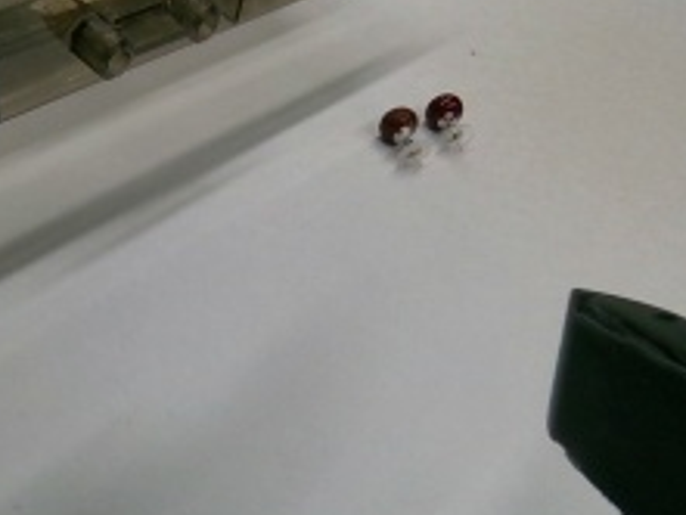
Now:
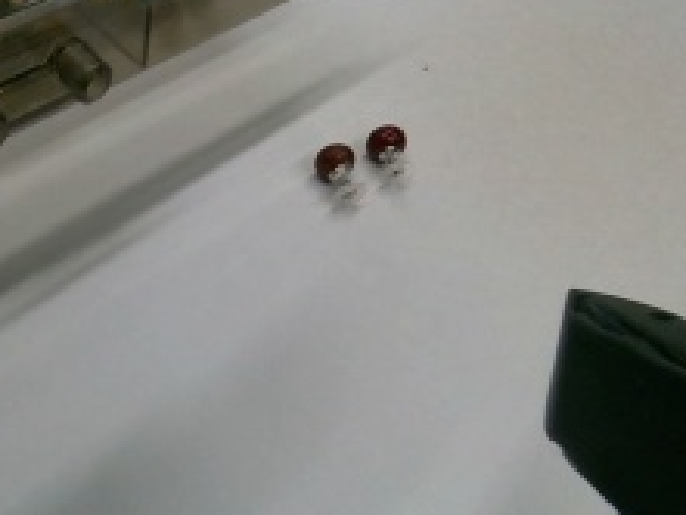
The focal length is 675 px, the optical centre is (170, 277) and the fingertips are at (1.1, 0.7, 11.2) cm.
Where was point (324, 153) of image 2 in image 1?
[389, 116]
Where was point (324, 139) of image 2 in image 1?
[389, 104]
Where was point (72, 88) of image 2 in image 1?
[186, 26]
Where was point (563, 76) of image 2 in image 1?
[600, 63]
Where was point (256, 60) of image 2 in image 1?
[316, 39]
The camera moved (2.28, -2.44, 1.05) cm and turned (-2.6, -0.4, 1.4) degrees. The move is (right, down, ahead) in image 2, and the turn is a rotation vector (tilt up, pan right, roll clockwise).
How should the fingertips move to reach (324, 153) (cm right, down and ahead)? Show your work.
Same point in image 1: (389, 116)
Lens distortion: small
Without the rotation = (389, 116) rotated by (2.6, 0.4, -1.4) degrees = (392, 77)
Disparity in y = 77 − 153 = -76 px
Pixels from centre = 77 − 277 = -200 px
Depth = (focal length × move down − pixels from centre × move ahead) ÷ disparity = (675 × (-2.44) − (-200) × 1.05) ÷ (-76) = (-1647 − (-210)) ÷ (-76) = -1437 ÷ (-76) = 18.9 cm
Right of the camera = (x − centre x) × depth ÷ focal length = (324 − 170) × 18.9 ÷ 675 = 4.3 cm
Down from the camera = (y − centre y) × depth ÷ focal length = (153 − 277) × 18.9 ÷ 675 = -3.5 cm
Offset = (right, down, depth) − fingertips = (4.3, -3.5, 18.9) − (1.1, 0.7, 11.2) = (3.2, -4.2, 7.7) cm
Between the fingers? no
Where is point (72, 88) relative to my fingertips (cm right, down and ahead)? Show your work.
Same point in image 1: (186, 26)
Lens distortion: small
Without the rotation = (186, 26) rotated by (2.6, 0.4, -1.4) degrees = (184, -10)
Disparity in x = 184 − 72 = 112 px
Pixels from centre = 184 − 170 = 14 px
Depth = (focal length × move right − pixels from centre × move ahead) ÷ disparity = (675 × 2.28 − 14 × 1.05) ÷ 112 = (1539 − 14.7) ÷ 112 = 1524.3 ÷ 112 = 13.6 cm
Right of the camera = (x − centre x) × depth ÷ focal length = (72 − 170) × 13.6 ÷ 675 = -2.0 cm
Down from the camera = (y − centre y) × depth ÷ focal length = (88 − 277) × 13.6 ÷ 675 = -3.8 cm
Offset = (right, down, depth) − fingertips = (-2.0, -3.8, 13.6) − (1.1, 0.7, 11.2) = (-3.1, -4.5, 2.4) cm
Between the fingers? no
